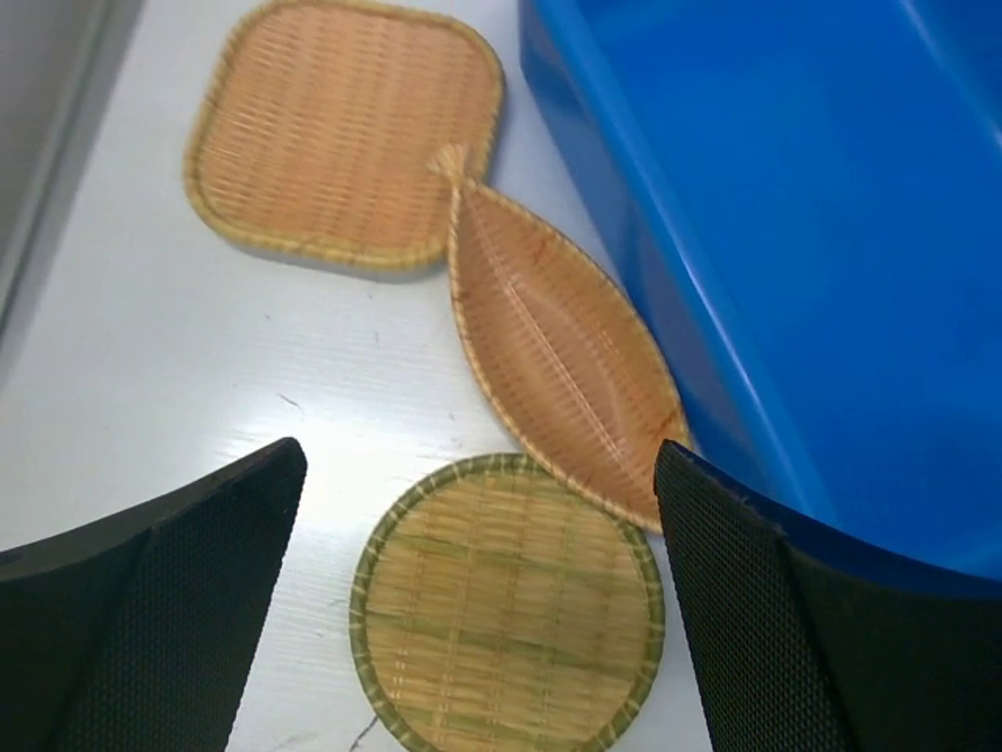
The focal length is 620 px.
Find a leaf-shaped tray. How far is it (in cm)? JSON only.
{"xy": [556, 368], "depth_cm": 39.2}
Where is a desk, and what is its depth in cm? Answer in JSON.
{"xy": [204, 376], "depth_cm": 39.0}
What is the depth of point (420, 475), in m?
0.379
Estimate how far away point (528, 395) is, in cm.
38.3
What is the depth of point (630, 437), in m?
0.377
